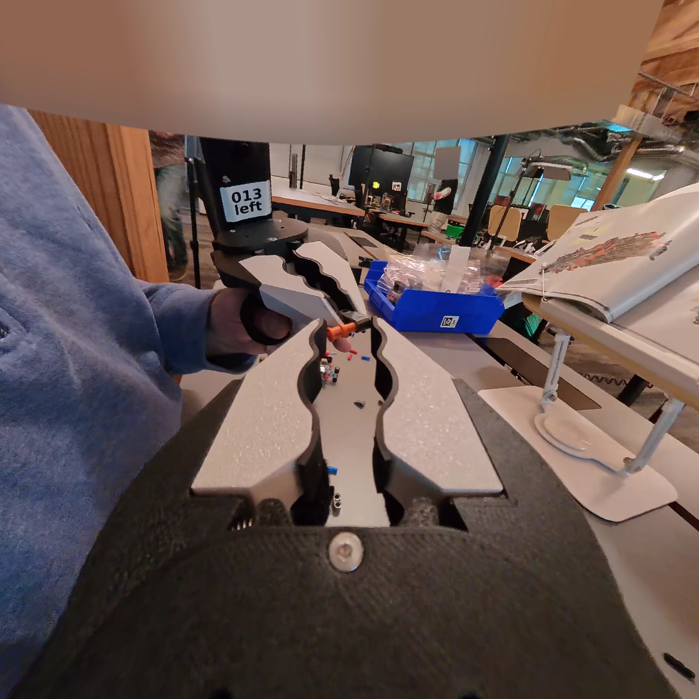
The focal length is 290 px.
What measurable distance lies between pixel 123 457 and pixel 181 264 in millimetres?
2957

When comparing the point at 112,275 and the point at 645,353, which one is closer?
the point at 112,275

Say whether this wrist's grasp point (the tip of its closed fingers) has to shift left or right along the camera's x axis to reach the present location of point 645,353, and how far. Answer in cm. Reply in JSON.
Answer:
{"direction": "right", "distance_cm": 29.7}

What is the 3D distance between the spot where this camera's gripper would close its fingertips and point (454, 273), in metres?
0.524

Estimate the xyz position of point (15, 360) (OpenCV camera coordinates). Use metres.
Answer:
(-0.168, 0.005, 0.147)

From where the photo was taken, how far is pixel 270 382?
9.2 cm

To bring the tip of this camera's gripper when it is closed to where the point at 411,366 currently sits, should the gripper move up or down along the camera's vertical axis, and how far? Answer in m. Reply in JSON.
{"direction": "down", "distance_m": 0.021}

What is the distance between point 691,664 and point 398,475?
1.195 feet

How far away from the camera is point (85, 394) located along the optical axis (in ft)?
0.613

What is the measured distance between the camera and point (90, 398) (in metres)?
0.191

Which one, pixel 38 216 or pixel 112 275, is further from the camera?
pixel 112 275

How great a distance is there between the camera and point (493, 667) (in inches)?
1.51

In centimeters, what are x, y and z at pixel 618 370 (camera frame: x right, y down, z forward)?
(232.4, 18.4, 253.1)

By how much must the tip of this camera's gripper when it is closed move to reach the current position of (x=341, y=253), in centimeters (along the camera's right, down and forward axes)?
(-0.6, -5.3, 5.7)

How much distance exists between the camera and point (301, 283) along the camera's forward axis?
0.174 m

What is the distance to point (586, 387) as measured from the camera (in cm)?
58.2

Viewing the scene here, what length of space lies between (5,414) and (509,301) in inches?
25.01

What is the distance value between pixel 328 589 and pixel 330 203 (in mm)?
2233

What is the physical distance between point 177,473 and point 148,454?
221 millimetres

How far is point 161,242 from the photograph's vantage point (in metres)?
0.716

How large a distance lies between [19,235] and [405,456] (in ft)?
0.839

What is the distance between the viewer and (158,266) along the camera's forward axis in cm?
70.2

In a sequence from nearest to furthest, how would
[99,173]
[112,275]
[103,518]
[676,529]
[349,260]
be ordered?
[103,518] < [112,275] < [676,529] < [99,173] < [349,260]

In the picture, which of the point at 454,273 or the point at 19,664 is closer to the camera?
the point at 19,664

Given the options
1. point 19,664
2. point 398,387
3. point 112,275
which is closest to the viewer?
point 398,387

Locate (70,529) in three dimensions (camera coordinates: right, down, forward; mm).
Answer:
(-154, 100, 162)

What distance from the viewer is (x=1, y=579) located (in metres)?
0.128
